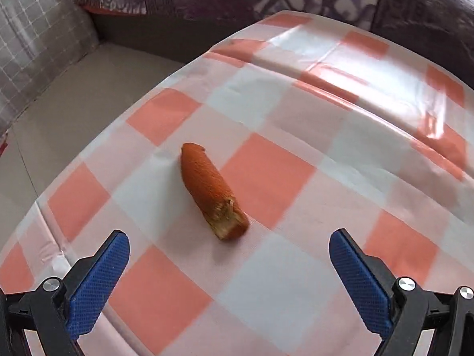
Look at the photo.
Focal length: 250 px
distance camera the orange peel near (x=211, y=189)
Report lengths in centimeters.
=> 15.4 cm.
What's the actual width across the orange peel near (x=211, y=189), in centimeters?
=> 2.4 cm.
